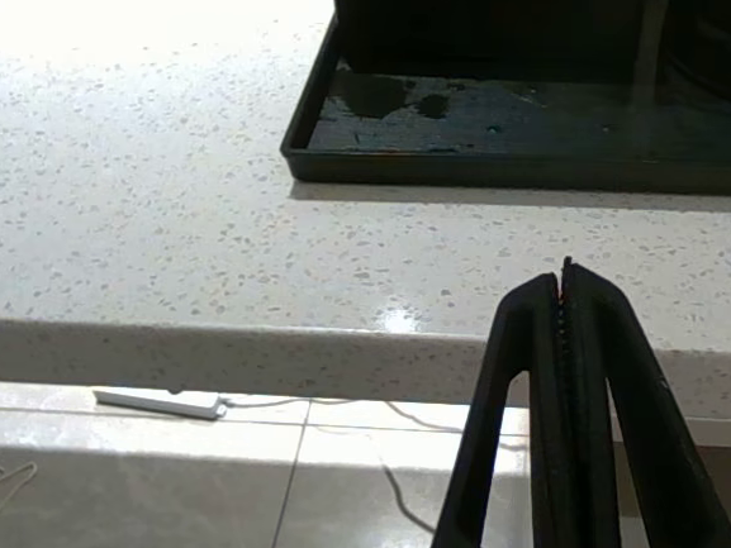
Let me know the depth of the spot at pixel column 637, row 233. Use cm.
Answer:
Around 32.1 centimetres.
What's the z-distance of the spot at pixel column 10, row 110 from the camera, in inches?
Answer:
Around 16.9 inches.
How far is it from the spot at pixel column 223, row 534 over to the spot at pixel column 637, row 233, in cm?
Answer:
Around 94.9 centimetres.
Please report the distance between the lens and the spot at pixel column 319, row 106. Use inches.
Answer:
Around 16.3 inches.
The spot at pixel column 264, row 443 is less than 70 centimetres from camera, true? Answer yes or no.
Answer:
No.
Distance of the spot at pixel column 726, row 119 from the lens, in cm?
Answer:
Around 38.1 centimetres.
